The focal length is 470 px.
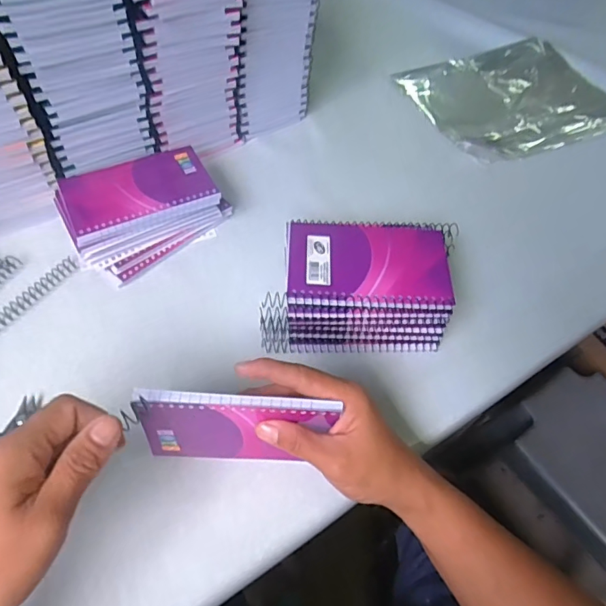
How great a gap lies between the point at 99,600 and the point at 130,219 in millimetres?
288

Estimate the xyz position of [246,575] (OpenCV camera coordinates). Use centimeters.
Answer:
(-3.8, 18.2, 31.3)

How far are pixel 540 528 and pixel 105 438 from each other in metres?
1.11

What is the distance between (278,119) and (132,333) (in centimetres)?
31.9

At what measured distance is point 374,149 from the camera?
570 millimetres

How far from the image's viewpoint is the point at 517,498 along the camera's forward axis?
3.500ft

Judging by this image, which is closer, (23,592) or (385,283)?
(23,592)

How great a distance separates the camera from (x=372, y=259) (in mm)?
383

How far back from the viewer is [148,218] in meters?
0.42

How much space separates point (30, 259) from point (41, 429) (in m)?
0.25

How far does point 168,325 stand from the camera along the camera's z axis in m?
0.41

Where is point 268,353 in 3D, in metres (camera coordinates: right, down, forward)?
(-0.029, 0.042, 0.396)

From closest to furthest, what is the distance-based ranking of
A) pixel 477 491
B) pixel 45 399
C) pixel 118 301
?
1. pixel 45 399
2. pixel 118 301
3. pixel 477 491

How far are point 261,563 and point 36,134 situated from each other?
0.38 m

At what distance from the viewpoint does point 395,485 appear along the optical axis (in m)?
0.30

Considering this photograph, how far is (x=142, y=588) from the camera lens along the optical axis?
0.30 meters

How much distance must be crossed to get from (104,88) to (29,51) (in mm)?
66

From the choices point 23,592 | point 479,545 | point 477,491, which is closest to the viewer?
point 23,592

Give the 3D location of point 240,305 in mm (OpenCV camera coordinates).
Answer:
(-56, 2, 423)

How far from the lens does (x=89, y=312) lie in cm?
41.2

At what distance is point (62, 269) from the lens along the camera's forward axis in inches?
17.02

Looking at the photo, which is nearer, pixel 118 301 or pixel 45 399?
pixel 45 399

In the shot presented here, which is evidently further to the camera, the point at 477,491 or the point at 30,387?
the point at 477,491
